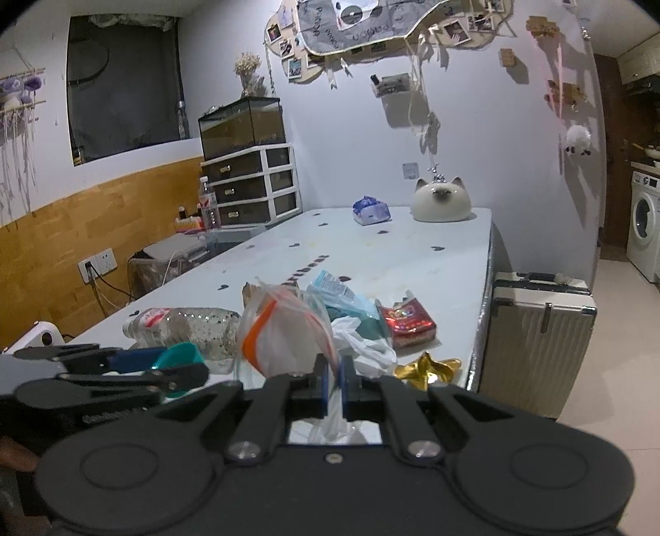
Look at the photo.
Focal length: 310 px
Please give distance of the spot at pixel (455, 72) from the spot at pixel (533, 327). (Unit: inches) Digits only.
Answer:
32.6
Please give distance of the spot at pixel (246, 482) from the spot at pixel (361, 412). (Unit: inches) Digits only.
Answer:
2.1
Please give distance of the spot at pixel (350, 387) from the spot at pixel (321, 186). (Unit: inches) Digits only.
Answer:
45.7
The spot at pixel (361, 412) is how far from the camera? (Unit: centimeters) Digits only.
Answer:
9.2
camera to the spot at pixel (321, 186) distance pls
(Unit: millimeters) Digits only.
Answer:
1178
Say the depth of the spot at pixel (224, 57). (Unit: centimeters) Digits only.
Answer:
107.6
